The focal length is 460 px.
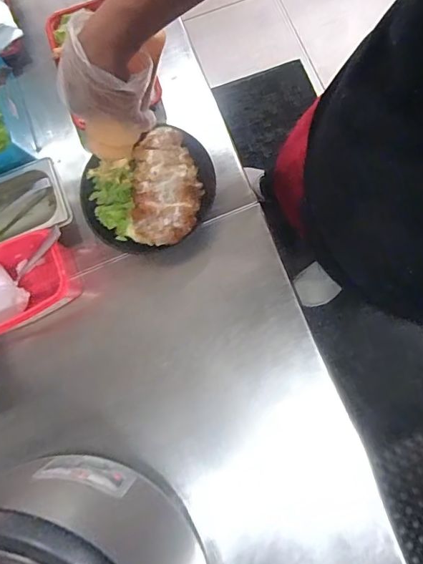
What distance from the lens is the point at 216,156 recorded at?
2.273 feet

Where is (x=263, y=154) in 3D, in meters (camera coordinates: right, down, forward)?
(0.182, -0.454, 1.479)

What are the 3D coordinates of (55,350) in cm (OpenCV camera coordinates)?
(-23.0, 7.5, 79.2)

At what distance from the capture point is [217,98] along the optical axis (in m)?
1.569

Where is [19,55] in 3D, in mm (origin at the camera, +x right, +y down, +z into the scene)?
(-325, -401, 746)

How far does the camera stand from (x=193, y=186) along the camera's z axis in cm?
64.6

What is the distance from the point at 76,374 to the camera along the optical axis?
79.2 centimetres

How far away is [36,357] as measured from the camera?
0.783m

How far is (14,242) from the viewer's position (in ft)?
2.140

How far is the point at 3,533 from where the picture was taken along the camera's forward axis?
46.0cm

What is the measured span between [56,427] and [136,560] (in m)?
0.230

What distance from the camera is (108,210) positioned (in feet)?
2.113

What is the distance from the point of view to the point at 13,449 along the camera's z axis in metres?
0.805
